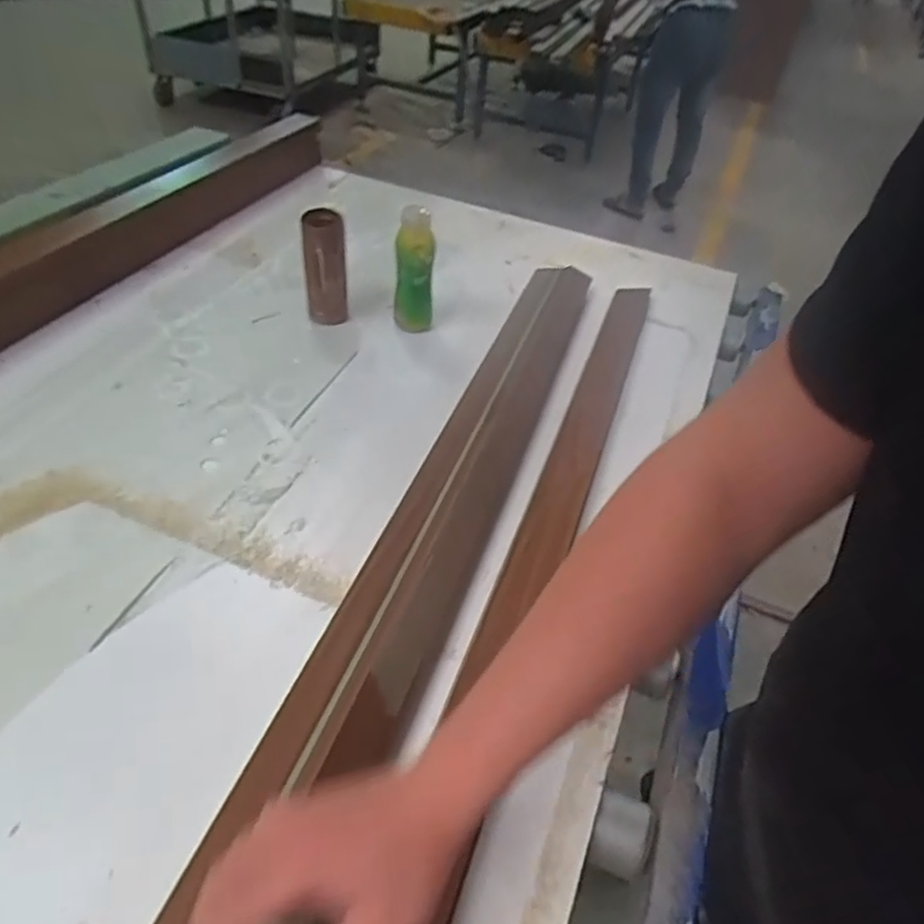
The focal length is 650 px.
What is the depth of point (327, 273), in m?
0.894
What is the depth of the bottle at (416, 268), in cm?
89.8
